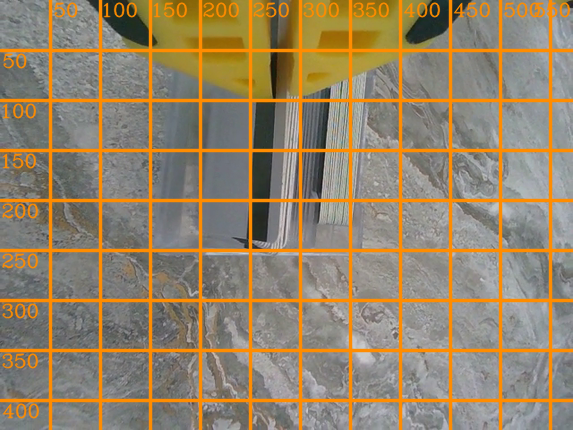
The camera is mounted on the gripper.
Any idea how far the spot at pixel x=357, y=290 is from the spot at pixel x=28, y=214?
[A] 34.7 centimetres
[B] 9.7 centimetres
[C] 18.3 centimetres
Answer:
C
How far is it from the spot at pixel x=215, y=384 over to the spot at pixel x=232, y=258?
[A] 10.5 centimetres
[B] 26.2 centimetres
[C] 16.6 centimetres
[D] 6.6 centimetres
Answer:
D
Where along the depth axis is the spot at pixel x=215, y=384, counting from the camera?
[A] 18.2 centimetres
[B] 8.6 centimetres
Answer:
A
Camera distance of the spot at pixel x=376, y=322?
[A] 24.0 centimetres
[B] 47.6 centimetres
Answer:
A
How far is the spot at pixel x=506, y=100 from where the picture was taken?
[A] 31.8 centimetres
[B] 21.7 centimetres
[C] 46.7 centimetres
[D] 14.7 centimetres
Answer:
A
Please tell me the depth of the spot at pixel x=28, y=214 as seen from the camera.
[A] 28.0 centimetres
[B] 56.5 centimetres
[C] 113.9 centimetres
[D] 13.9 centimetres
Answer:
D
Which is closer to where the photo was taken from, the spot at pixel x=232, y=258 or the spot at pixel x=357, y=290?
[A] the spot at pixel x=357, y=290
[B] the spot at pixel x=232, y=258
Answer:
B
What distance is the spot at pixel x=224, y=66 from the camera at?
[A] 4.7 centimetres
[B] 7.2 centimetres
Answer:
B
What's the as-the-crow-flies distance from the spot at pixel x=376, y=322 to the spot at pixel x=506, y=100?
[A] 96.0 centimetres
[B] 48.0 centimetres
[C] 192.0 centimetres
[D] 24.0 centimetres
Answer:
D
